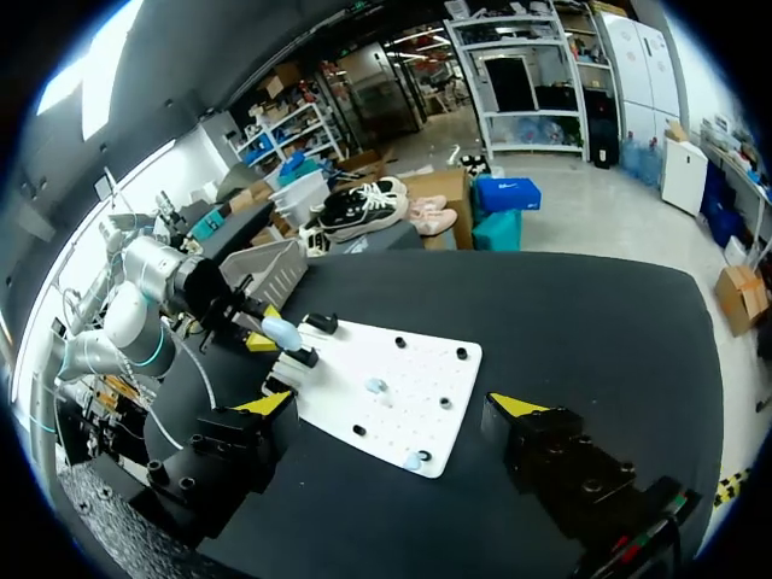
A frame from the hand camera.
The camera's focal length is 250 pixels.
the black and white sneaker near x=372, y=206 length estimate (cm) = 29.8
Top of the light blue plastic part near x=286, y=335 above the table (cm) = 11.3
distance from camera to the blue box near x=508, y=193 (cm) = 110.5
